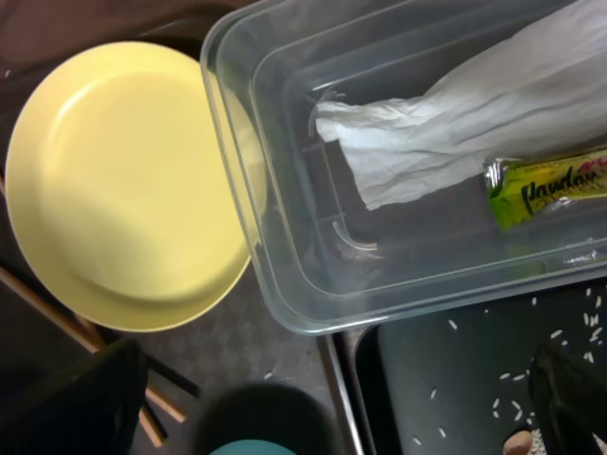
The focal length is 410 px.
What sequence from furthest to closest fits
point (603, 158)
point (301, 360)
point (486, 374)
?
point (301, 360) > point (486, 374) > point (603, 158)

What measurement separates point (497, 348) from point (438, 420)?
0.060 m

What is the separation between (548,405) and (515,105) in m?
0.178

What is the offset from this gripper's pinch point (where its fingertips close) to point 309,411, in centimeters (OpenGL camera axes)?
(-0.2, -8.9, -18.0)

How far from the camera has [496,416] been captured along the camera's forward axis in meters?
0.246

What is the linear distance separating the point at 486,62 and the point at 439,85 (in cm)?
2.7

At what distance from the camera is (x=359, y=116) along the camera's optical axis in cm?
22.8

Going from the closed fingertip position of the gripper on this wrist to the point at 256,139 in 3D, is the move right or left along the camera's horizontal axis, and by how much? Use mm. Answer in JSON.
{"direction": "left", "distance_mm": 28}

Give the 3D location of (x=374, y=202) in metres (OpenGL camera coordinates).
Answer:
(0.043, 0.015, -0.244)

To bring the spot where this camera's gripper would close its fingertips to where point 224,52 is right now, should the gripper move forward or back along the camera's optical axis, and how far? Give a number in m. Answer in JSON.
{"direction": "forward", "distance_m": 0.070}

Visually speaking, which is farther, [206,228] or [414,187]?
[206,228]

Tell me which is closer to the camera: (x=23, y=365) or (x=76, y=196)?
(x=76, y=196)

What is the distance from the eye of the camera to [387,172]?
0.774 feet

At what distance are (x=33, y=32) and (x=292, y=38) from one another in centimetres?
19.6

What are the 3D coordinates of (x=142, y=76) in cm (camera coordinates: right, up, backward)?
(-10.6, 10.0, -27.7)

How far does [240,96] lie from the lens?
0.180 m

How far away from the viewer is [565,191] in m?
0.203

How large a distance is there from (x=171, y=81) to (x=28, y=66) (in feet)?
0.385

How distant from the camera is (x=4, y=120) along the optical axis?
31.3 centimetres

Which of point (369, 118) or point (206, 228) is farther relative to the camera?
point (206, 228)

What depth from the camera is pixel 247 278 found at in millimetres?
277

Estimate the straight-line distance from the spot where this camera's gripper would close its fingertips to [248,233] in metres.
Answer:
0.083

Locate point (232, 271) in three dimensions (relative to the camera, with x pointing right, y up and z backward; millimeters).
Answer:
(-46, -28, -272)

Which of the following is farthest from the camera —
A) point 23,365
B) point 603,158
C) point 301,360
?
point 23,365

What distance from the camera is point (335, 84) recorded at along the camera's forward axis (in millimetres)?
252

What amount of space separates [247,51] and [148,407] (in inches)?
10.13

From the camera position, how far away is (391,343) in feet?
0.849
